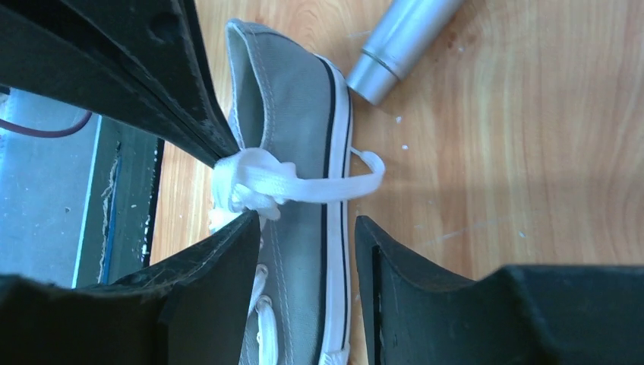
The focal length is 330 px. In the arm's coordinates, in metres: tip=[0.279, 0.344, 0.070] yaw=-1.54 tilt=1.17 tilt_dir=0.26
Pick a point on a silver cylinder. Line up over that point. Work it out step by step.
Silver cylinder: pixel (415, 19)
Going straight down, the gripper lands at: (342, 227)
Gap right in the image ≈ 0.050 m
Gap up in the image ≈ 0.109 m
Image right, in the arm's axes = (cos(yaw), sin(yaw)) = (cos(-1.54), sin(-1.54)) = (0.031, -1.000)
Image up, in the arm's axes = (-sin(yaw), cos(yaw)) = (1.000, 0.031)
Move = gap right × image right + gap up × image up = 0.050 × (0.031, -1.000) + 0.109 × (1.000, 0.031) = (0.111, -0.047) m
New position = tip + move = (0.279, 0.344) + (0.111, -0.047) = (0.390, 0.297) m
Length of the move = √(0.111² + (-0.047)²) = 0.121 m
Lined up before moving (within 0.02 m)? 0.121 ≥ 0.02, so no
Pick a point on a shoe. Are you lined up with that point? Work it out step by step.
Shoe: pixel (292, 117)
Going straight down, the gripper lands at: (342, 227)
Gap right in the image ≈ -0.018 m
Gap up in the image ≈ 0.061 m
Image right, in the arm's axes = (cos(yaw), sin(yaw)) = (cos(-1.54), sin(-1.54)) = (0.031, -1.000)
Image up, in the arm's axes = (-sin(yaw), cos(yaw)) = (1.000, 0.031)
Move = gap right × image right + gap up × image up = -0.018 × (0.031, -1.000) + 0.061 × (1.000, 0.031) = (0.060, 0.020) m
New position = tip + move = (0.279, 0.344) + (0.060, 0.020) = (0.339, 0.364) m
Length of the move = √(0.060² + 0.020²) = 0.063 m
Lined up (within 0.02 m)? 0.063 ≥ 0.02, so no
